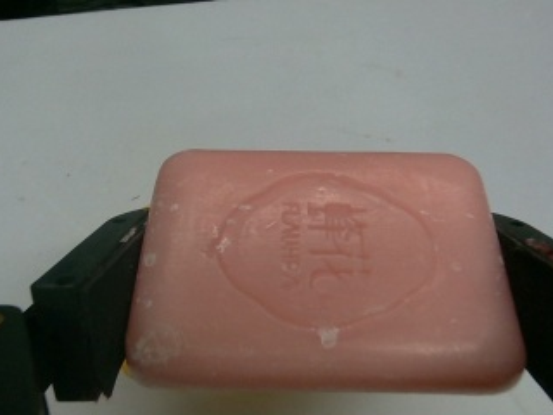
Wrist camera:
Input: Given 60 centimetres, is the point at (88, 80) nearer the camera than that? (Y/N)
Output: Y
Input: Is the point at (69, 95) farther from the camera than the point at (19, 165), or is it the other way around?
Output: point at (69, 95)
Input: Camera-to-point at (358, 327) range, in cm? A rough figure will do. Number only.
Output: 7
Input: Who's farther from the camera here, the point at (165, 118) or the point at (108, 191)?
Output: point at (165, 118)
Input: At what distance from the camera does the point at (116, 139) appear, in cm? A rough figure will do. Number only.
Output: 23
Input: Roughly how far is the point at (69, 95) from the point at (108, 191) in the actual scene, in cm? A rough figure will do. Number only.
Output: 9
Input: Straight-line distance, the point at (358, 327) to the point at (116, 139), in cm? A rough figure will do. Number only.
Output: 21
